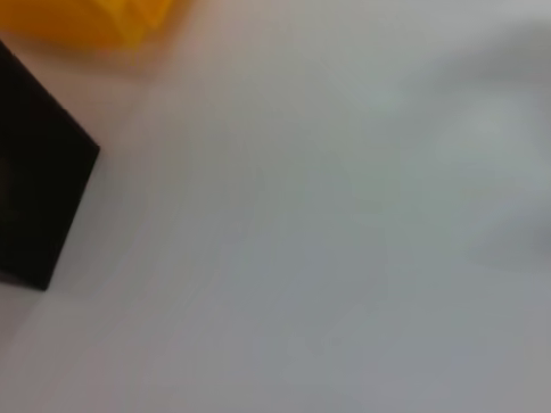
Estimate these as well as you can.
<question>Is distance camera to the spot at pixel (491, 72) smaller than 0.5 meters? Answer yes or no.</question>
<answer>Yes</answer>
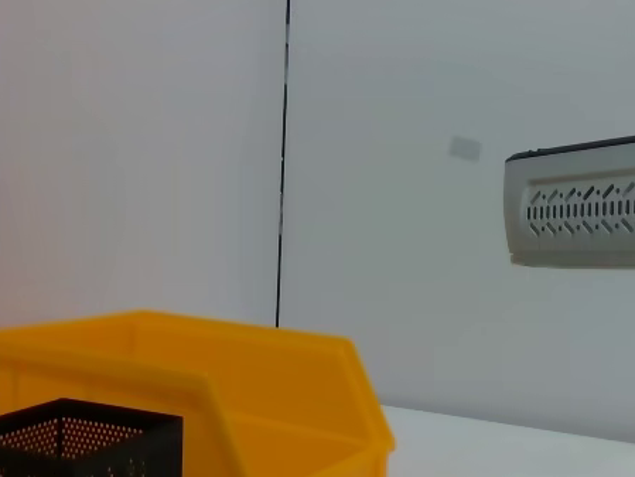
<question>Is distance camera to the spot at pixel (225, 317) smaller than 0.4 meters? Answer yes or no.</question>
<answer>No</answer>
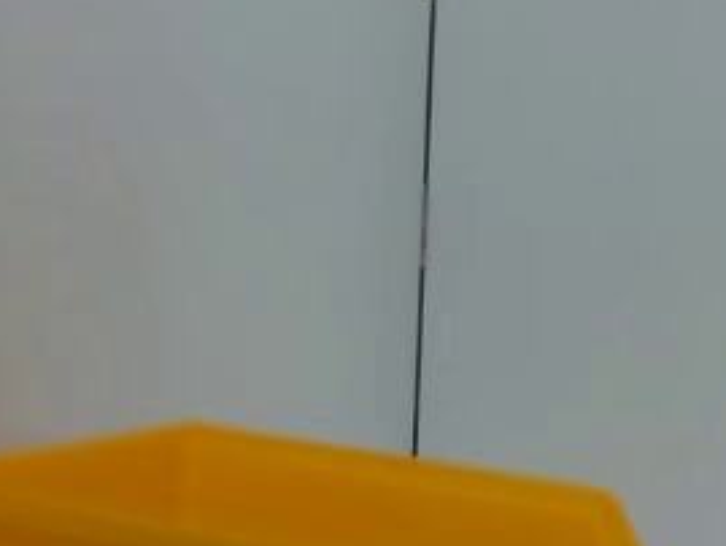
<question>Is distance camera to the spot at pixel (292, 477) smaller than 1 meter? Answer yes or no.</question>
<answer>Yes</answer>
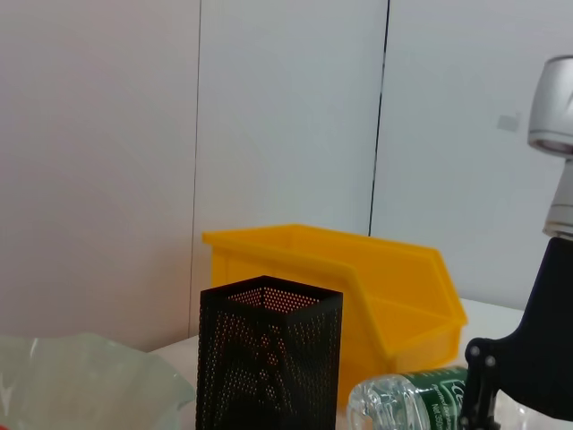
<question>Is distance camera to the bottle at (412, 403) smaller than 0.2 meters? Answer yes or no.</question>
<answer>No</answer>
